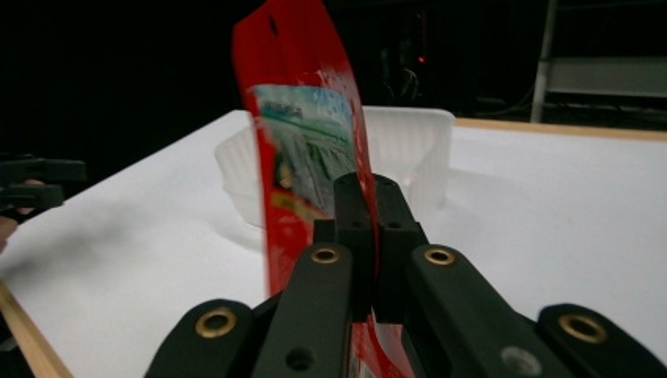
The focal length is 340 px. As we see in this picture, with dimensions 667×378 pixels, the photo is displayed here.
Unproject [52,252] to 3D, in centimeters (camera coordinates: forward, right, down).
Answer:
(43.7, -36.1, 8.3)

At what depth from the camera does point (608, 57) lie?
4.445 ft

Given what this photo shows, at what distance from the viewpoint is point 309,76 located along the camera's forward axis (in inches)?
4.71

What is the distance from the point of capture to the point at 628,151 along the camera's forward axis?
374mm

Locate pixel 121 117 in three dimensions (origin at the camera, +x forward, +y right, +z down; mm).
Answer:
(1206, -749, -253)

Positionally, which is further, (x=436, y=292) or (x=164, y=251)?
(x=164, y=251)

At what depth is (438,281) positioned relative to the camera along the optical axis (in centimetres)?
6.4

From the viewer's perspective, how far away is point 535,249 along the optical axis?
0.945ft

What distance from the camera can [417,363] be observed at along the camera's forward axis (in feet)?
0.228

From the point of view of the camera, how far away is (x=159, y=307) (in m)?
0.320

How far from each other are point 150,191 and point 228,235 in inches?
8.65

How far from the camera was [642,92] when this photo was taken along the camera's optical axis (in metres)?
1.349

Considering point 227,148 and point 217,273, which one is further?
point 227,148

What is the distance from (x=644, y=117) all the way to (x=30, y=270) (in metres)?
2.265

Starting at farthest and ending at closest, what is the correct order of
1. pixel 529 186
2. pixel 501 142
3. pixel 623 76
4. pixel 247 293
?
pixel 623 76
pixel 501 142
pixel 529 186
pixel 247 293

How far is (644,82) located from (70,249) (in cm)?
186.4

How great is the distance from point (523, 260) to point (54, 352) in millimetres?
417
